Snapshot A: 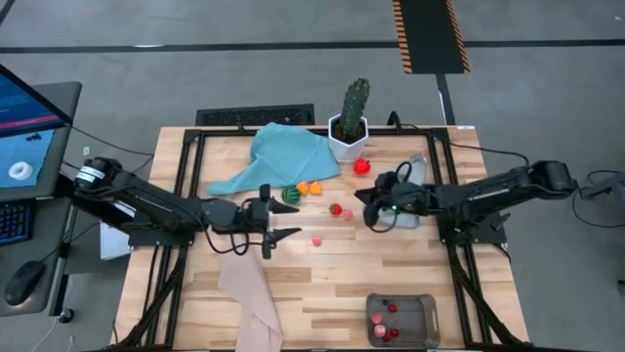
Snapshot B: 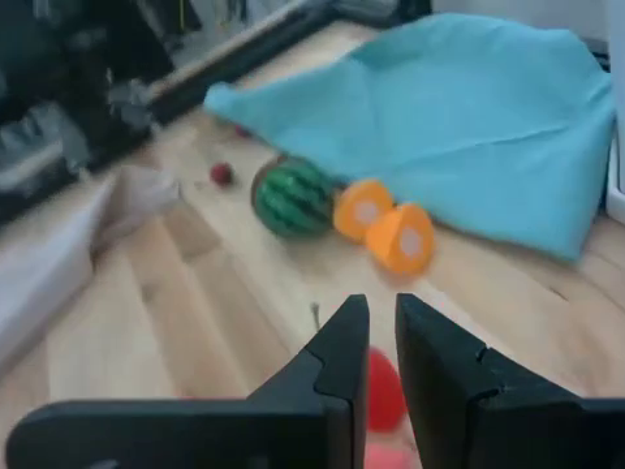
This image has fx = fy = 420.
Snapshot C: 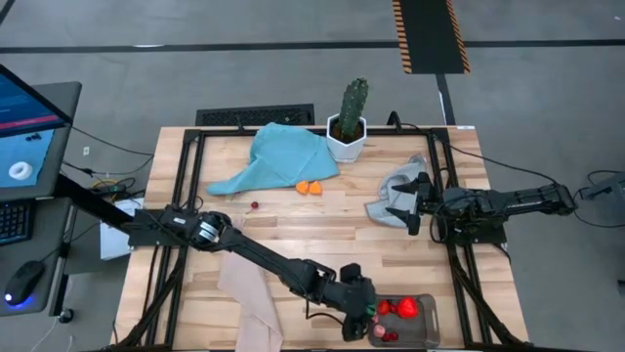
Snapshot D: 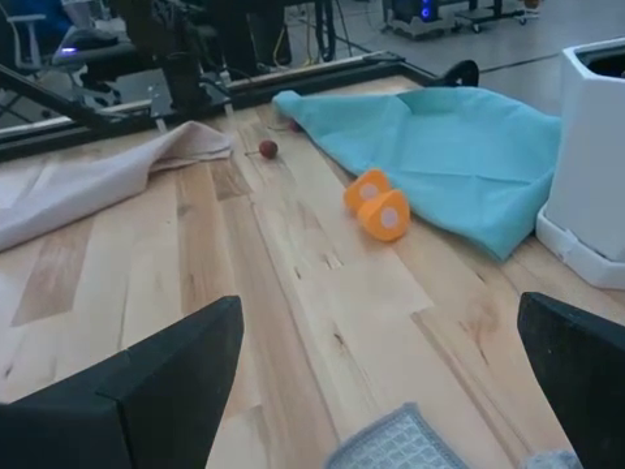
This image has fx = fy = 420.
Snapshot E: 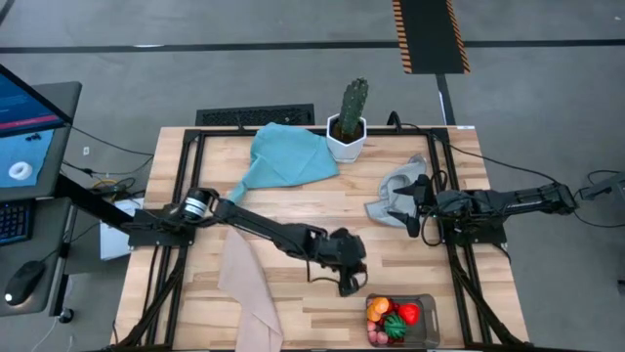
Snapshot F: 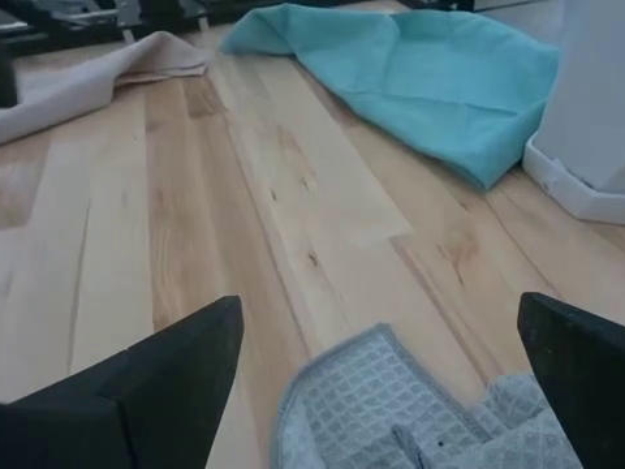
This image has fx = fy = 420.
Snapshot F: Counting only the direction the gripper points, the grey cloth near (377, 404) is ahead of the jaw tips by 5.6 centimetres.
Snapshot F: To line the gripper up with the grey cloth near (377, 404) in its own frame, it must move 8.2 centimetres down.
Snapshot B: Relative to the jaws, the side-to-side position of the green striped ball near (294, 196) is 4.3 centimetres to the left.
